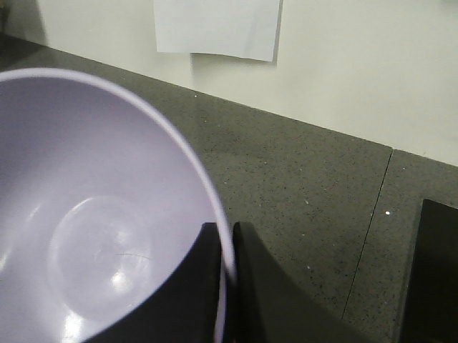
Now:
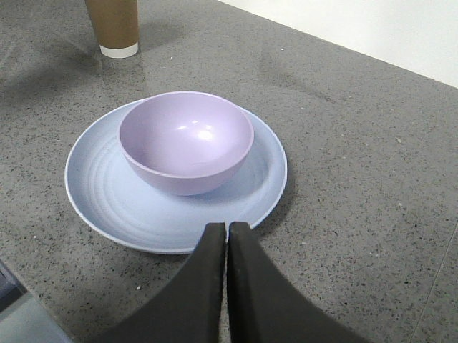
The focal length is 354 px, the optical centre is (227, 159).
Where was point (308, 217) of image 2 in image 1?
hidden
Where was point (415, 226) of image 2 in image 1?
[318, 287]
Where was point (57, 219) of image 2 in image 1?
out of view
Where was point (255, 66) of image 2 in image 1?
hidden
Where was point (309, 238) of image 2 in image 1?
hidden
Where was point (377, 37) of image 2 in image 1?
[282, 102]
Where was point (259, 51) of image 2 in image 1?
[184, 127]
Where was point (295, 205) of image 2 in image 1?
hidden
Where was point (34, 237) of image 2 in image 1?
out of view
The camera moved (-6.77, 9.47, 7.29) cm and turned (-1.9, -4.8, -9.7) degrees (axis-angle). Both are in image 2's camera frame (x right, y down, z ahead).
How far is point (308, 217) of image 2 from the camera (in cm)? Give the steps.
Same point in image 1: hidden, so can't triangulate
Depth ≈ 35.8 cm
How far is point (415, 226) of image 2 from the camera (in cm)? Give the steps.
Same point in image 1: (318, 287)
Lens distortion: small
Without the rotation = (318, 287) rotated by (1.9, 4.8, 9.7) degrees = (327, 293)
Shift in x = 327 − 415 = -88 px
Pixels from centre = 327 − 227 = 100 px
Depth = (focal length × move right − pixels from centre × move ahead) / shift = (354 × (-6.77) − 100 × 7.29) / (-88) = (-2396.58 − 729) / (-88) = -3125.58 / (-88) = 35.5 cm
